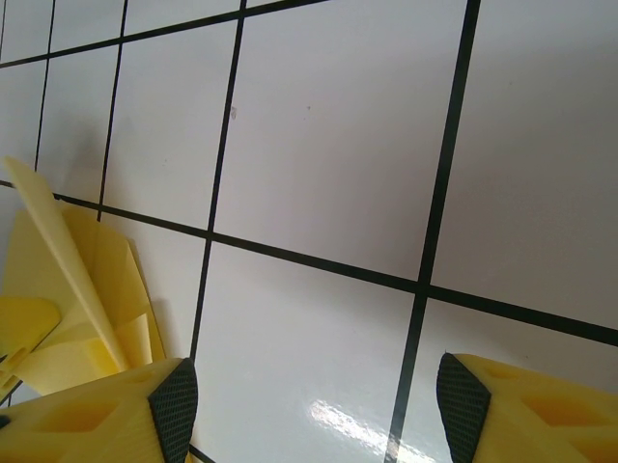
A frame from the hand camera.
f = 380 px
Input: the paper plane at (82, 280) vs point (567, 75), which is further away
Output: The paper plane at (82, 280).
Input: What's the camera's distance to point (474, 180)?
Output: 11.3 cm.
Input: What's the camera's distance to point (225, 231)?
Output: 17.0 cm.
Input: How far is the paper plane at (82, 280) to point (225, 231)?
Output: 7.7 cm.
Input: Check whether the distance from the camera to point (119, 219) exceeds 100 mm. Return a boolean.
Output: True
